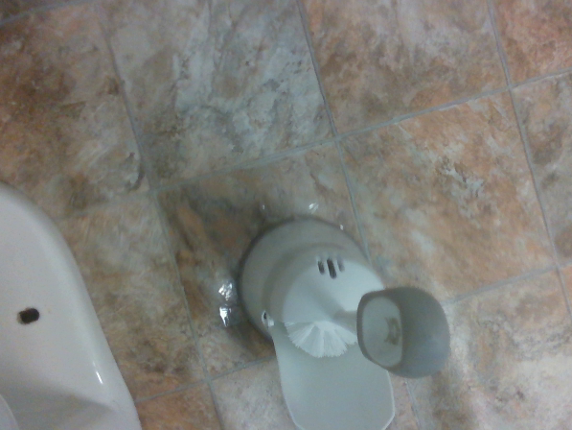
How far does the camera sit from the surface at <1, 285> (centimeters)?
~54.8 centimeters

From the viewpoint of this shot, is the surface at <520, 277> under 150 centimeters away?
yep

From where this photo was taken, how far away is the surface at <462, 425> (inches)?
~24.1 inches

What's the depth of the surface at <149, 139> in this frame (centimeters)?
~57.1 centimeters

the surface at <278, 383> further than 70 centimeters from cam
nope

